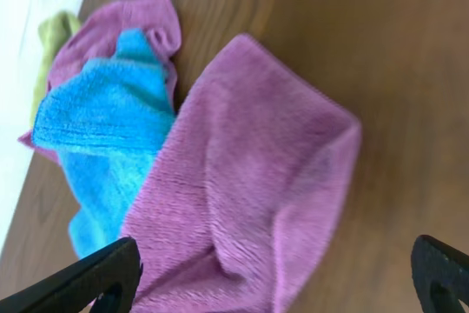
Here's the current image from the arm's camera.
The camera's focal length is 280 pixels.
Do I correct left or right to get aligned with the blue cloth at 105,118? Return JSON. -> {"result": "left"}
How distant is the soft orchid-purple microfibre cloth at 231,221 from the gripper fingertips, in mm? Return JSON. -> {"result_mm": 98}
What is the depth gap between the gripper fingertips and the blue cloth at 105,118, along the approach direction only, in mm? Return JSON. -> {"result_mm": 126}
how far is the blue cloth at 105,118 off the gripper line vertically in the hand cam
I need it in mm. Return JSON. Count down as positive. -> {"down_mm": -10}
